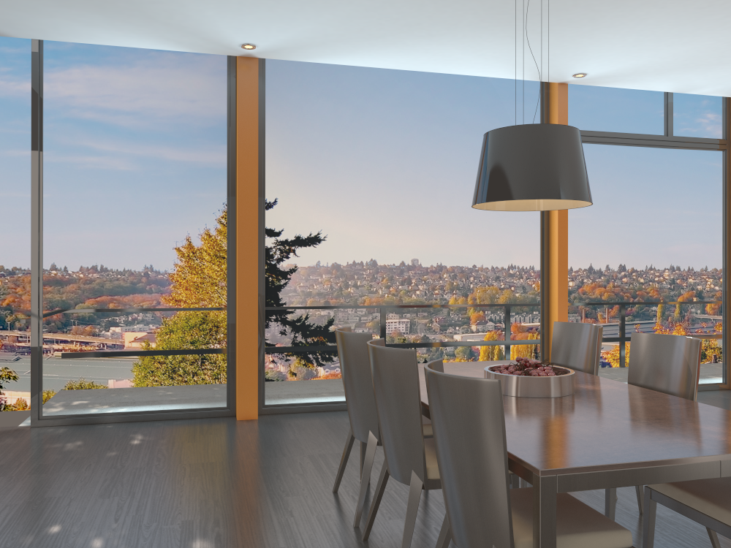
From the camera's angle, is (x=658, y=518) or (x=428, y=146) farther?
(x=428, y=146)

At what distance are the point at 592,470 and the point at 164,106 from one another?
4880mm

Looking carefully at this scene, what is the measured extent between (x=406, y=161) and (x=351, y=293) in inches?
53.9

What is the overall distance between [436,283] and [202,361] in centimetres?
229

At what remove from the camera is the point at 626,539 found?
2018 millimetres

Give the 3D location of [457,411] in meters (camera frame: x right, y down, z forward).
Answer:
(0.28, 0.42, 1.98)

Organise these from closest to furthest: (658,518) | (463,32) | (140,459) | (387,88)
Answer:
1. (658,518)
2. (140,459)
3. (463,32)
4. (387,88)

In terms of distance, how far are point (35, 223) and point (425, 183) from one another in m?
3.44

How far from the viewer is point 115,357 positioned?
554 cm

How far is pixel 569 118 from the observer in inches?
260

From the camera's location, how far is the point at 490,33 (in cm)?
506

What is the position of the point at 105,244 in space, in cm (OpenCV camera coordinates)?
(-221, -25, 551)

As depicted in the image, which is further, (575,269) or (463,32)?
(575,269)

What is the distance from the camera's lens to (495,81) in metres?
6.41

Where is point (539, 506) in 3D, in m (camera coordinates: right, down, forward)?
(0.50, 0.67, 1.87)

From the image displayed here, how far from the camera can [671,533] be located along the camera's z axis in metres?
3.18

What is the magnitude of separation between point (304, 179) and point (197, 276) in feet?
4.26

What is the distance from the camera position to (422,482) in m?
2.68

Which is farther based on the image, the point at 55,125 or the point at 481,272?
the point at 481,272

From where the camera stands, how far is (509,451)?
2057 mm

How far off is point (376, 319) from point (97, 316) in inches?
96.4

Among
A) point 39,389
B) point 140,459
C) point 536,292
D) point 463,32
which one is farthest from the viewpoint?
point 536,292

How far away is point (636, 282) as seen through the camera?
6818 millimetres
